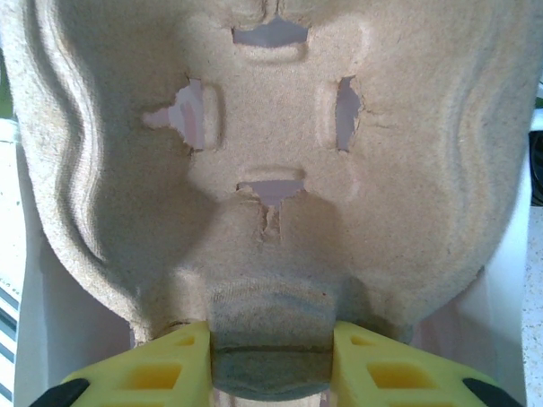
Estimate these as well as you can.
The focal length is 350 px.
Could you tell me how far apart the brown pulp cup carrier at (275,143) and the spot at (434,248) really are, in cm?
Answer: 5.7
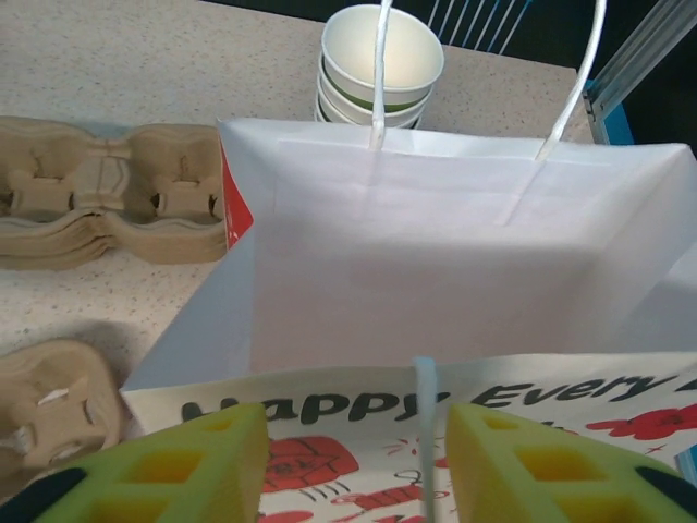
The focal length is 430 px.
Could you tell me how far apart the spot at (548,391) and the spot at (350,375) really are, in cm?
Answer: 6.0
